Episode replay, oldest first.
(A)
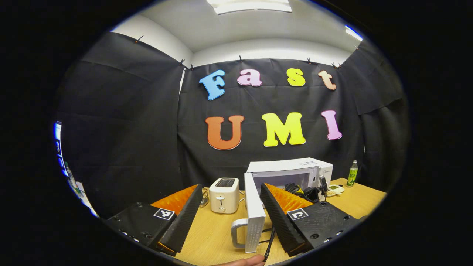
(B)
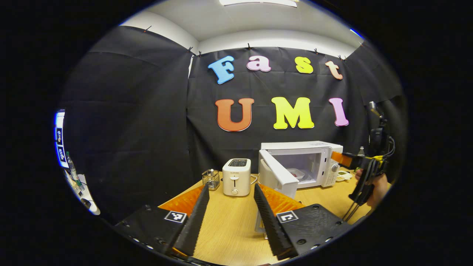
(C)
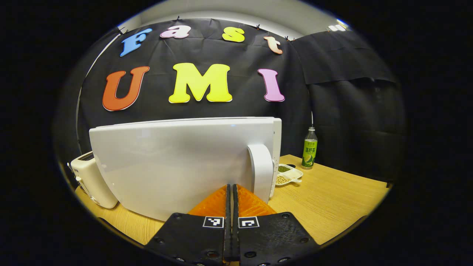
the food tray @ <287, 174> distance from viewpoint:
39.3 centimetres
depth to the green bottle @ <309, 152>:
41.5 centimetres
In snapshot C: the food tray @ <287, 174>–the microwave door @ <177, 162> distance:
40.2 centimetres
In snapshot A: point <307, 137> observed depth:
76.4 centimetres
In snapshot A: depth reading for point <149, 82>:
63.9 centimetres
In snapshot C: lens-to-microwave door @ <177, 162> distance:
12.7 centimetres
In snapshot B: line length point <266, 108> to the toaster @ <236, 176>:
61.1 centimetres
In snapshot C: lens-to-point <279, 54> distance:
70.4 centimetres
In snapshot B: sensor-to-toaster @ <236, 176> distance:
43.4 centimetres
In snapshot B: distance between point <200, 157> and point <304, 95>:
100.3 centimetres
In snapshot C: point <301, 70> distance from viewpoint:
75.6 centimetres
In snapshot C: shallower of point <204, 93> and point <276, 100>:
point <204, 93>
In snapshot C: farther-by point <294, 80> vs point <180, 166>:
61.5 centimetres
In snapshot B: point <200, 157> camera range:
88.4 centimetres
